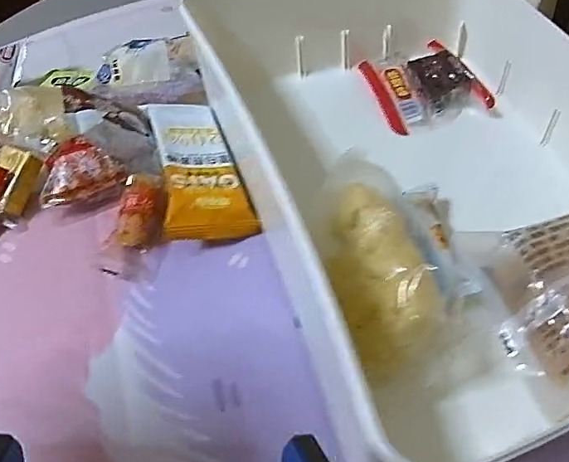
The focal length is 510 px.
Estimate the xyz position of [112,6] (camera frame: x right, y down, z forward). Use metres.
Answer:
(-0.312, -0.461, 0.905)

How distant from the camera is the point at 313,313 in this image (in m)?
0.20

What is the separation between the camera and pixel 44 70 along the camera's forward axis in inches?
16.51

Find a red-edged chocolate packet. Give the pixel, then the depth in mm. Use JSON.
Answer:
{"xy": [428, 84], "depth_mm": 362}

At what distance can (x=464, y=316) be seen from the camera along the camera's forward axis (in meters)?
0.24

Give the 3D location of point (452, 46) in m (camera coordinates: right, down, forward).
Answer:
(0.152, -0.160, 0.405)

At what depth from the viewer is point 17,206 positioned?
297 mm

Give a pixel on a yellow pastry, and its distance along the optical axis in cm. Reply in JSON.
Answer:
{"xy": [383, 255], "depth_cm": 21.8}

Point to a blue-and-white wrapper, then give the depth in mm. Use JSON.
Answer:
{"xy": [440, 245], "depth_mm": 255}

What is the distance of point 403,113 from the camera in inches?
13.90

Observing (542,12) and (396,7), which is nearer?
(542,12)

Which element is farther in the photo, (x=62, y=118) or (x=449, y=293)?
(x=62, y=118)

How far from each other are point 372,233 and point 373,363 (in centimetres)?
5.7

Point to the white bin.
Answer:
(415, 452)

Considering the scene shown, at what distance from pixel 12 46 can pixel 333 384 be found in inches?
14.60

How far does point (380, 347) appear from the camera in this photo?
0.21m

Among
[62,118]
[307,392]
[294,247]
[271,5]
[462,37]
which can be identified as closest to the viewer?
[294,247]

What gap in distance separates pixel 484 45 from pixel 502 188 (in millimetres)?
140

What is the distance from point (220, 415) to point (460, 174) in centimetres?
21.8

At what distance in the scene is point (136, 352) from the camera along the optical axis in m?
0.24

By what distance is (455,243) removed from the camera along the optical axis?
0.26 m
